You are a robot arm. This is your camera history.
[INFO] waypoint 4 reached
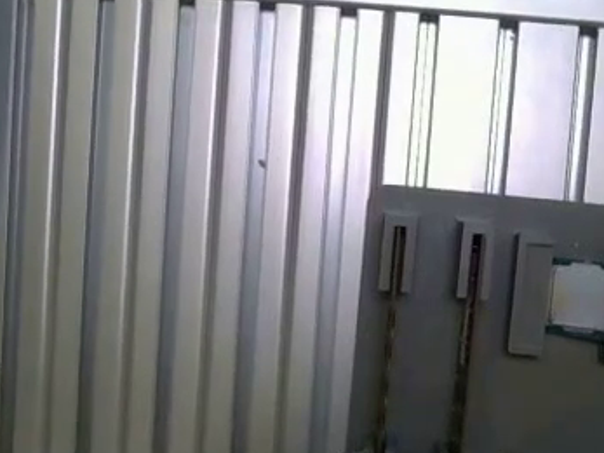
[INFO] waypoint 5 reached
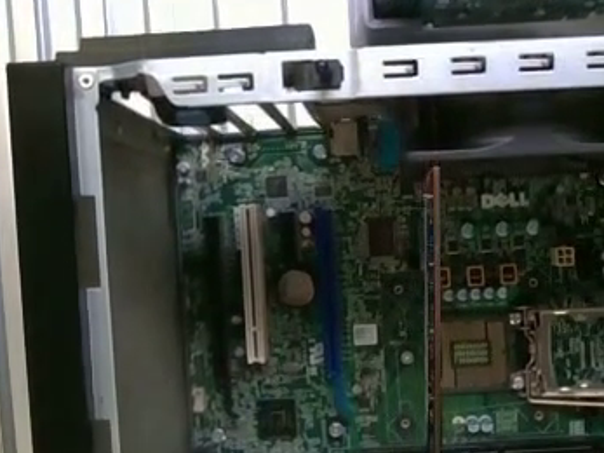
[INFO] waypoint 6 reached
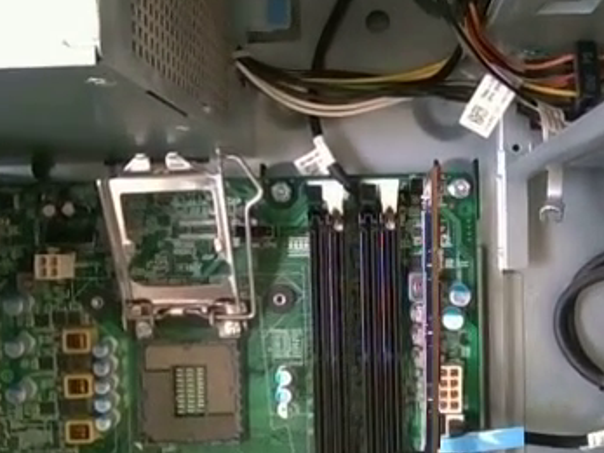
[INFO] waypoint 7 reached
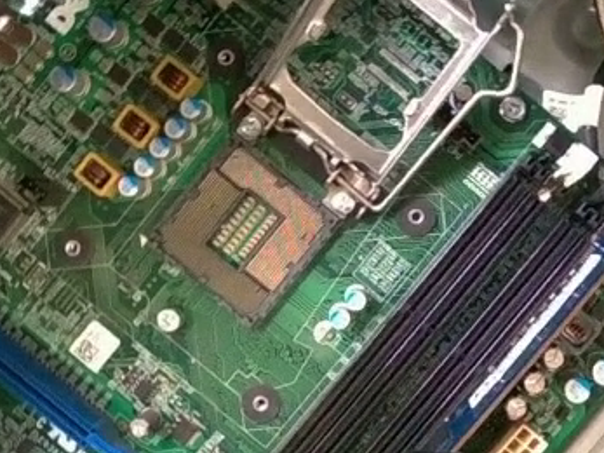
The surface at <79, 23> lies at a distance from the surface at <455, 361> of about 6.0 inches.
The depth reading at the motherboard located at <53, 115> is 8.8 inches.
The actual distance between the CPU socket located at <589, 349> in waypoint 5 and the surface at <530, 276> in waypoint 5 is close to 2.1 inches.
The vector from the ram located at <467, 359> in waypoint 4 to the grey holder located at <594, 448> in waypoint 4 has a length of 3.1 inches.
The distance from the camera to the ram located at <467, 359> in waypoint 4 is 12.9 inches.
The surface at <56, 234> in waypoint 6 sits 11.6 inches from the camera.
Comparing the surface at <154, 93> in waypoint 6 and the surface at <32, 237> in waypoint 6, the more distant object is the surface at <32, 237> in waypoint 6.
